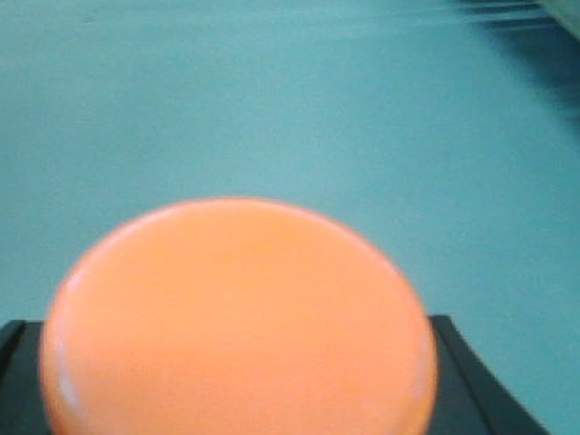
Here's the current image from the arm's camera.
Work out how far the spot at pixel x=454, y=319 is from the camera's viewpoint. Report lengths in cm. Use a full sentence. The distance from the camera to the spot at pixel x=454, y=319 is 142.6 centimetres.
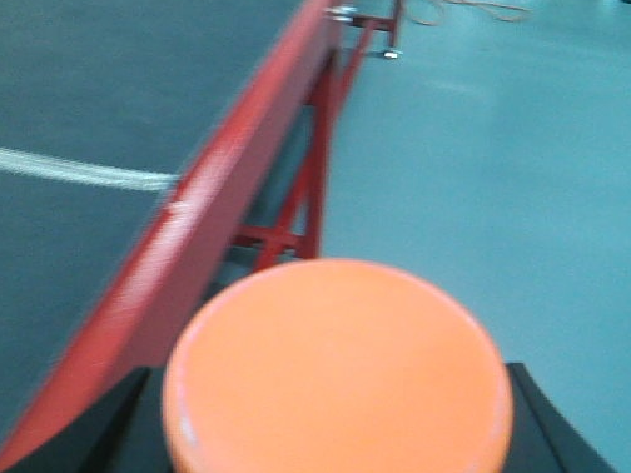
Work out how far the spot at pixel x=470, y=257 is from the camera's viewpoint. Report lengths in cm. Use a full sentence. The distance from the camera to the spot at pixel x=470, y=257 is 210.4 centimetres.
